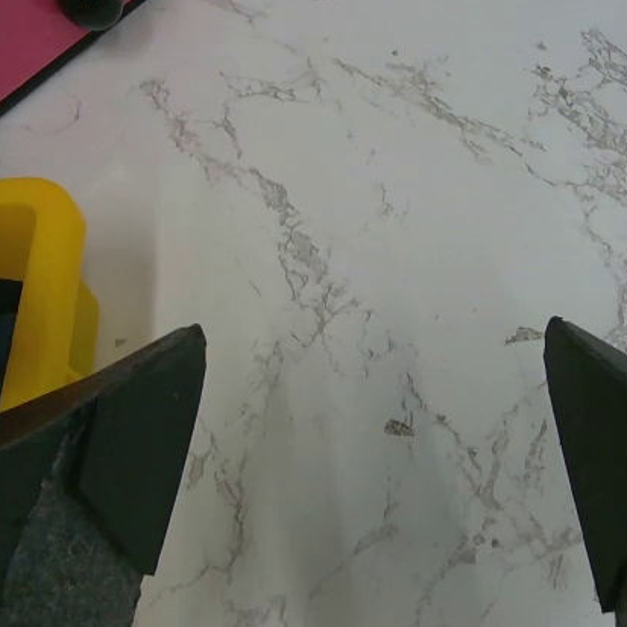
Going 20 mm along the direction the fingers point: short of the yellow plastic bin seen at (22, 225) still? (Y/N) Y.
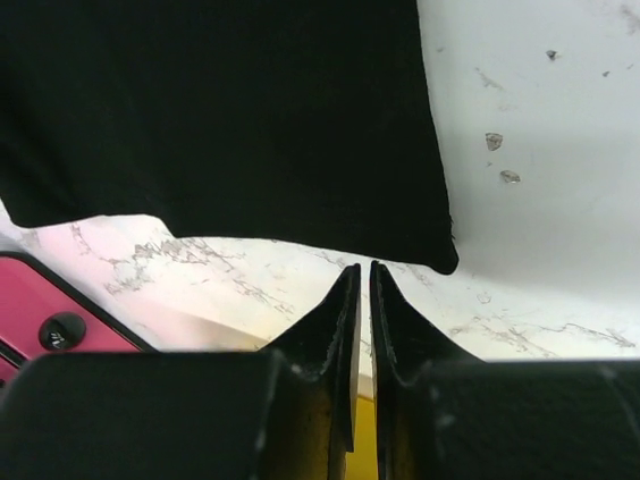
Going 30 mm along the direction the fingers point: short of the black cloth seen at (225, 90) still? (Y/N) Y.
